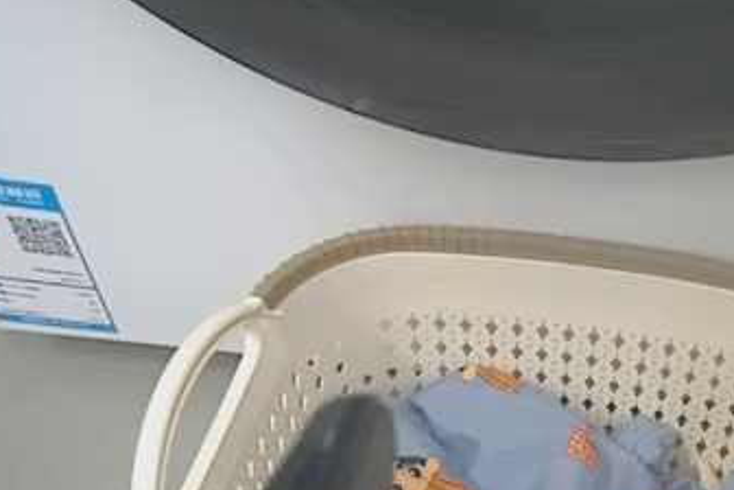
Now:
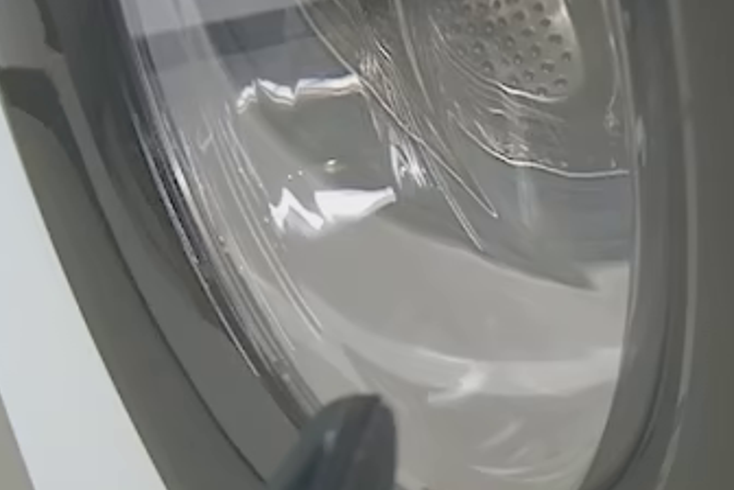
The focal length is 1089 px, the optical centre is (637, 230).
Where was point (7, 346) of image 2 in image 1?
out of view
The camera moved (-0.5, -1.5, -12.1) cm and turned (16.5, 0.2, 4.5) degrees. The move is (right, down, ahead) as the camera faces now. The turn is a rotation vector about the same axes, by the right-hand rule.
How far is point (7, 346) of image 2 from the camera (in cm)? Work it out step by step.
In image 1: out of view, so can't triangulate
Depth by eye ≈ 52.8 cm
